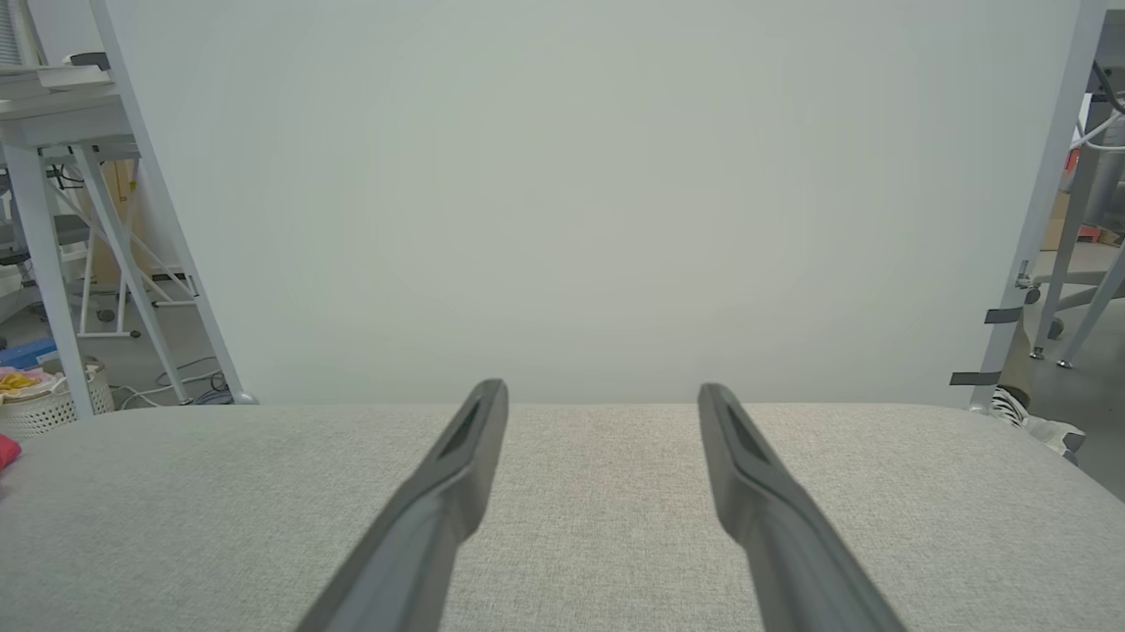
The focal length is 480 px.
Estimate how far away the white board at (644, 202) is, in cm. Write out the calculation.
Actual span ≈ 117.2 cm
Edges: (171, 202), (1031, 202)
Span in the image = 1031 - 171 = 860 px
Depth = focal length * actual span / span in the image = 480 * 117.2 / 860 = 65.4 cm
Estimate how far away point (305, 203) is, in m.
0.678
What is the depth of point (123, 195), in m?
2.153
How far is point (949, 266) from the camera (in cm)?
60.1
